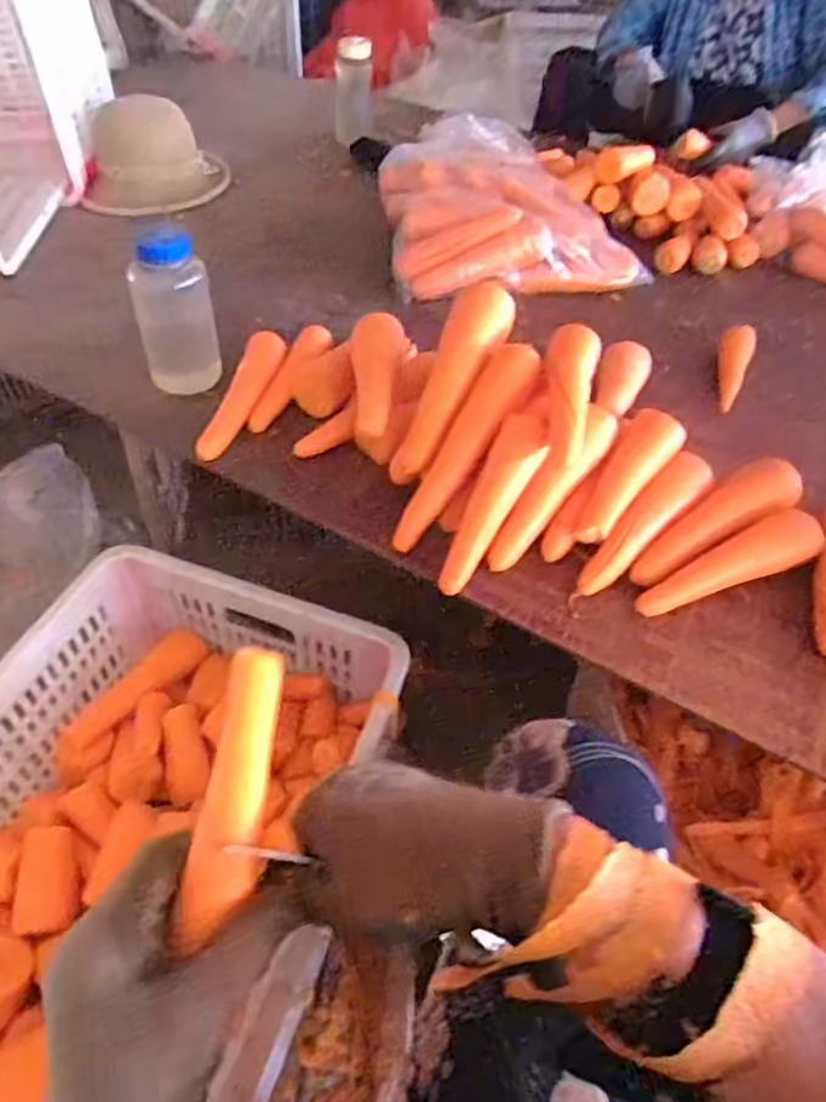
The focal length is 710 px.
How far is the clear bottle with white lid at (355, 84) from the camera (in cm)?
134.8
